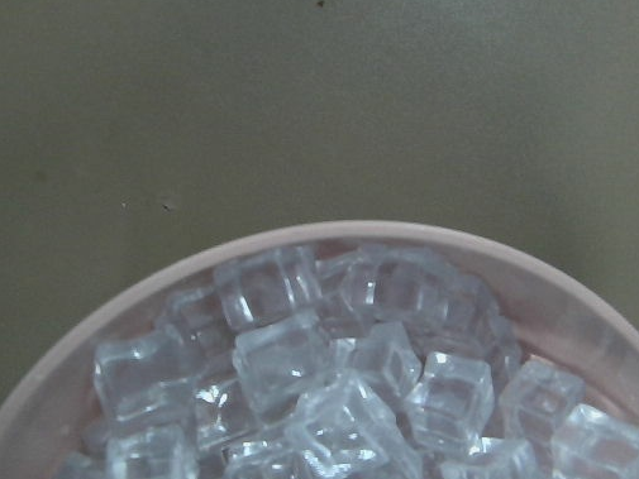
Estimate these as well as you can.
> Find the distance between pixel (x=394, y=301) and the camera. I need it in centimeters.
Its depth is about 18.0 cm.
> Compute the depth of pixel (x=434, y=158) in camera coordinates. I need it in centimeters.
The depth is 23.4 cm.
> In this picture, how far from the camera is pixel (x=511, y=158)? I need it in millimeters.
About 238 mm from the camera.
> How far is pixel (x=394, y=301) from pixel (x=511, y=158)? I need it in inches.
That's roughly 3.7 in.
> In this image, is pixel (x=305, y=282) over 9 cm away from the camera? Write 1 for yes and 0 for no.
1
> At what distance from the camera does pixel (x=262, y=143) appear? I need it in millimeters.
Approximately 226 mm.
